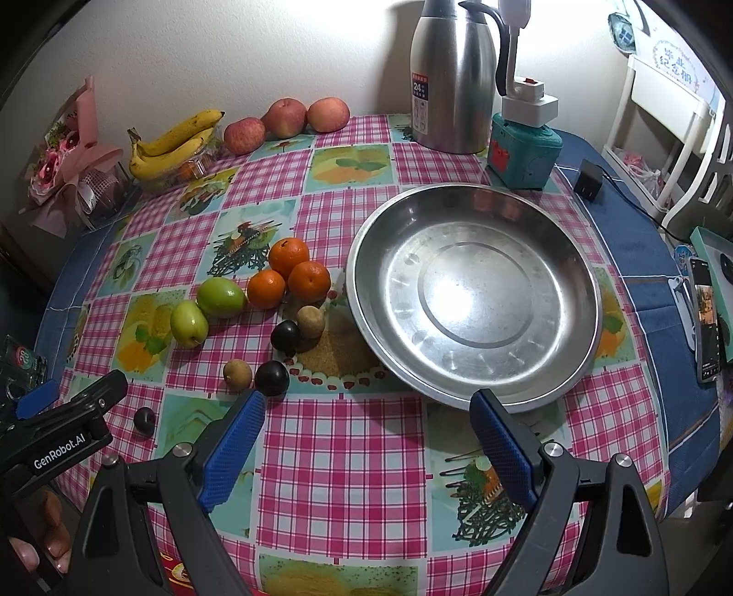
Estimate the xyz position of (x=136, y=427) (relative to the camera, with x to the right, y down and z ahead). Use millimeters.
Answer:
(-227, 110, 192)

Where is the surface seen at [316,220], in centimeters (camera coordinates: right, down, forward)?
(-5.6, -10.9, 30.6)

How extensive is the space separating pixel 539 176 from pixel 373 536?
42.6 centimetres

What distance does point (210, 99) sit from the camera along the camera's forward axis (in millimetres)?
373

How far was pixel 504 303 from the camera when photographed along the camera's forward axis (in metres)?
0.24

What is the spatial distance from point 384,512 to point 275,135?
56.9 cm

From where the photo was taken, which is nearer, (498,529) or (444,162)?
(498,529)

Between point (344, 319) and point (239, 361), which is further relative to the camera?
point (344, 319)

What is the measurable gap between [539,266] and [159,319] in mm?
430

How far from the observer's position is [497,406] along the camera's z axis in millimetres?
90

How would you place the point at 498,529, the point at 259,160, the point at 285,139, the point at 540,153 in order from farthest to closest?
the point at 285,139 > the point at 259,160 > the point at 540,153 > the point at 498,529

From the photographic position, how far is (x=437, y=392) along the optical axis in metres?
0.18

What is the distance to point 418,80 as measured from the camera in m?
0.28

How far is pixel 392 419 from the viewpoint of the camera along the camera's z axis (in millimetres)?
201

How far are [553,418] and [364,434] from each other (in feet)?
0.50

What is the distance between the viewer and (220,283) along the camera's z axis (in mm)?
240

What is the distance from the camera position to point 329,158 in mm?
366

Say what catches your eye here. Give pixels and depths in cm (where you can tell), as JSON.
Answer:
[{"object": "steel jug", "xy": [451, 77]}, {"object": "teal box", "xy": [522, 146], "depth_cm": 24.8}, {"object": "steel dish", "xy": [476, 293], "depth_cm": 24.4}]
